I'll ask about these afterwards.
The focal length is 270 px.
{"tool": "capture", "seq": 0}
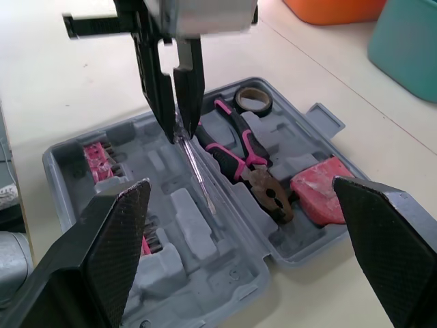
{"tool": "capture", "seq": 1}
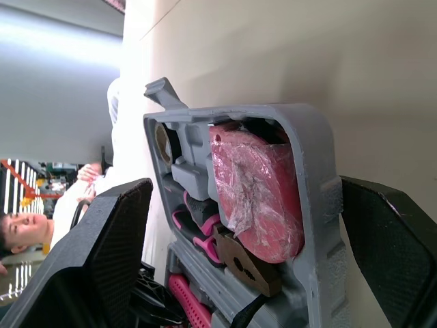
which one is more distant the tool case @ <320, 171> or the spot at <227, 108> spot at <227, 108>
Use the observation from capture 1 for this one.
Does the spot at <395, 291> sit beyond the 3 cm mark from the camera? Yes.
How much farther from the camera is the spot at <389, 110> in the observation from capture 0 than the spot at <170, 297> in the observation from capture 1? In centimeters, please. 9.3
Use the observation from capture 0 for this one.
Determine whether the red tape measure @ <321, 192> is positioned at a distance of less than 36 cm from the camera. Yes.
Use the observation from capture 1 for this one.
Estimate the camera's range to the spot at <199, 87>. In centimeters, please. 27.1
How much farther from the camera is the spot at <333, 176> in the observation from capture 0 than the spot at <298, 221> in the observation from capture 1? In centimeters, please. 14.6
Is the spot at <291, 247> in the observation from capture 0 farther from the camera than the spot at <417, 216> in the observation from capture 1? Yes.
